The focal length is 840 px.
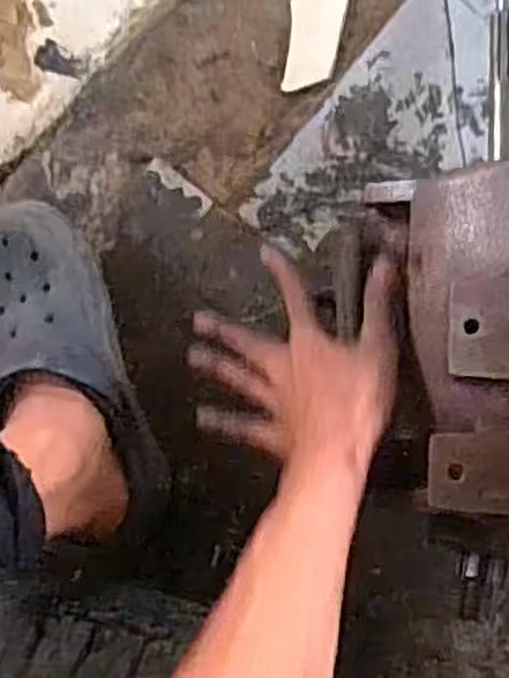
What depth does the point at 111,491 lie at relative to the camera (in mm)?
602

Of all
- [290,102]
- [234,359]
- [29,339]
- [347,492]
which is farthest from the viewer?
[290,102]

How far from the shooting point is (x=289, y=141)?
0.69m

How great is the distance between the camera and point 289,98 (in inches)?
27.55

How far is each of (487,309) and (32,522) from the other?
11.40 inches

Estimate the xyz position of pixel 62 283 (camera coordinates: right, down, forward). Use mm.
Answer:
(-141, -43, 646)

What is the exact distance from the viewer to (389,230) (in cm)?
55.3

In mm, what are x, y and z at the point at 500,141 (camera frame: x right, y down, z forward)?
(179, -144, 589)

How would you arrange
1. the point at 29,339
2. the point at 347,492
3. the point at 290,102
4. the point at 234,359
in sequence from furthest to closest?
the point at 290,102 → the point at 29,339 → the point at 234,359 → the point at 347,492

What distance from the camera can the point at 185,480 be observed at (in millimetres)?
661

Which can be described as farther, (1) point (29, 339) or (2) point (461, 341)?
(1) point (29, 339)

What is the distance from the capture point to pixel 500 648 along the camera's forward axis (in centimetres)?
62.3

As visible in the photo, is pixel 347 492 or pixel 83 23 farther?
pixel 83 23

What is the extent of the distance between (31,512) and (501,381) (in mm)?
281

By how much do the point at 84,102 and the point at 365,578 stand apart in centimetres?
46.2

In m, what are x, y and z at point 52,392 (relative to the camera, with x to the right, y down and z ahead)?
(-0.136, 0.036, 0.600)

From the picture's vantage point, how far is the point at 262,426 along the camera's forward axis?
1.830ft

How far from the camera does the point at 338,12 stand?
27.26 inches

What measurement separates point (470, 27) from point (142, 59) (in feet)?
0.93

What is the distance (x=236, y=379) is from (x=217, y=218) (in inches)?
7.23

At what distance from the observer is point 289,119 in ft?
2.28

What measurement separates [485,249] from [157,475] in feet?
1.06

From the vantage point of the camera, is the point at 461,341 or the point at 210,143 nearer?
the point at 461,341
